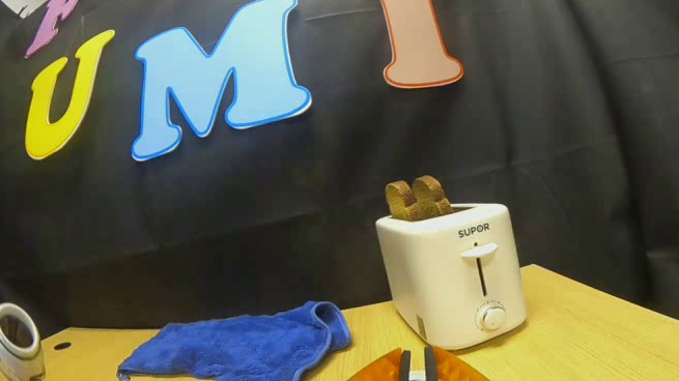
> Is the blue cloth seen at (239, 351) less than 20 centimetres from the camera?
no
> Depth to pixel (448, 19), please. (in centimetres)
Looks like 59.8 centimetres.
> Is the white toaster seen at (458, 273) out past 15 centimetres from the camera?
yes
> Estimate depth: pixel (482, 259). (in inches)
Close to 12.0 inches.
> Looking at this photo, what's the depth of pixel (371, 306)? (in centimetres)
I'd estimate 55.7 centimetres.
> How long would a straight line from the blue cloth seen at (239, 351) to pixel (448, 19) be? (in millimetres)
That's roughly 785 millimetres.
